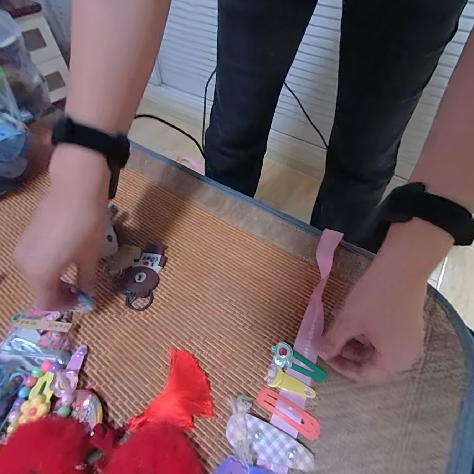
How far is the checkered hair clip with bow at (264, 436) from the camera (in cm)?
22.7
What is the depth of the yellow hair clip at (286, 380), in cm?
25.4
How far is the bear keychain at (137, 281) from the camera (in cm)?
33.4
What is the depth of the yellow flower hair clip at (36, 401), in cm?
25.0
